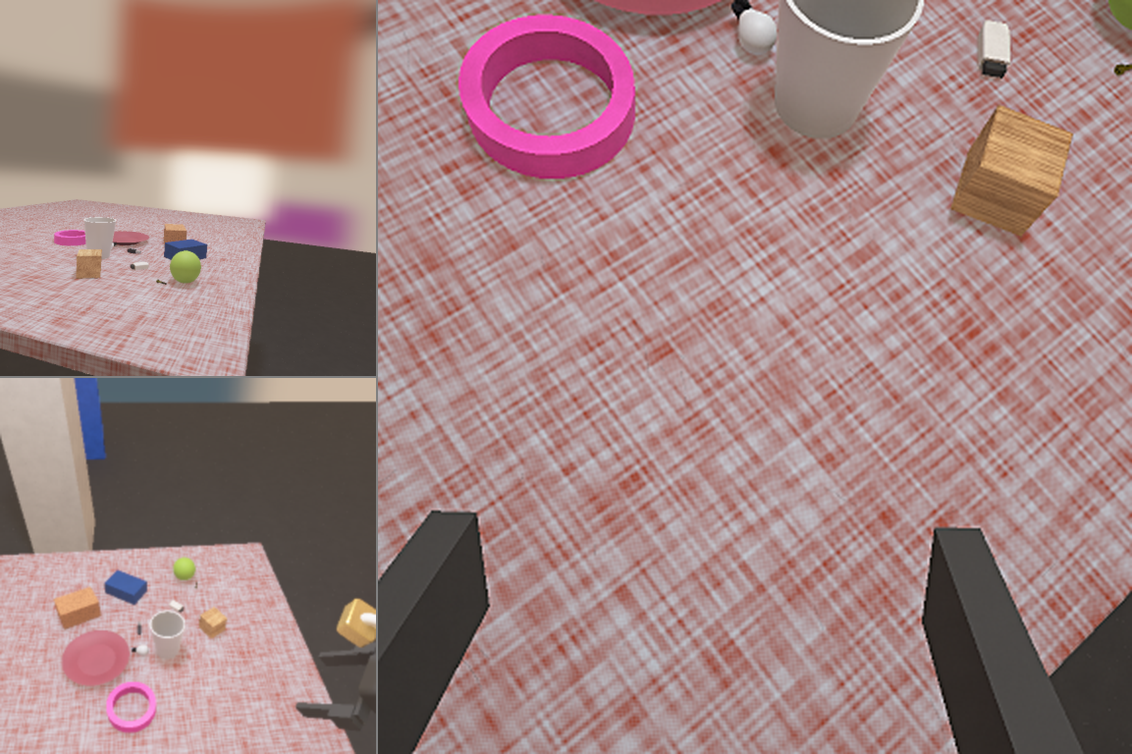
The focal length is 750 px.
Q1. The cup at (832, 64) and the bulb at (754, 27): which one is nearer to the camera?
(A) the cup
(B) the bulb
A1. A

Q2. I want the depth gap: how far behind the block at (1013, 172) is the plug at (993, 50)?
(A) 8 cm
(B) 22 cm
(C) 37 cm
(D) 13 cm
A2. A

Q3. The point at (745, 576) to the plug at (993, 50), how far?
(A) 39 cm
(B) 62 cm
A3. A

Q4. How far does the cup at (832, 64) sit from the block at (1013, 172)?
(A) 17 cm
(B) 12 cm
A4. B

Q5. Based on this photo, what's the distance between the point at (745, 482) and the bulb at (754, 27)?
(A) 18 cm
(B) 11 cm
(C) 29 cm
(D) 7 cm
A5. C

Q6. Looking at this photo, what's the depth of the point at (809, 424)?
(A) 90 cm
(B) 42 cm
A6. B

Q7. How far is the point at (624, 142) from where the picture was taken?
(A) 46 cm
(B) 90 cm
A7. A

